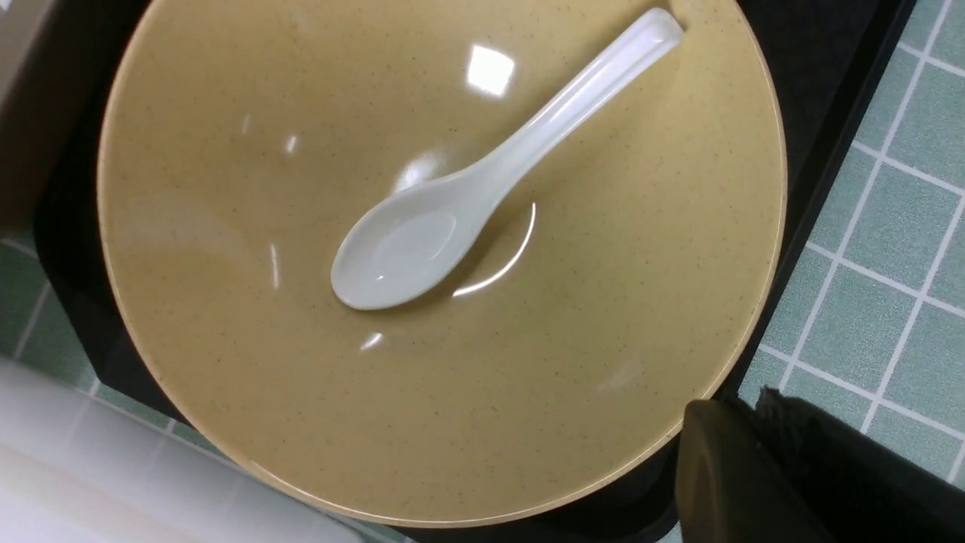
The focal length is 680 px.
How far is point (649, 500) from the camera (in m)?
0.287
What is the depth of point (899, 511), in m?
0.083
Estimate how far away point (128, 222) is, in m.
0.233
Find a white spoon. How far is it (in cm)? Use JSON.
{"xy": [482, 182], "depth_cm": 26.8}
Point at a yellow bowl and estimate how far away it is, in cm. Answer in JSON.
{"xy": [225, 225], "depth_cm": 26.1}
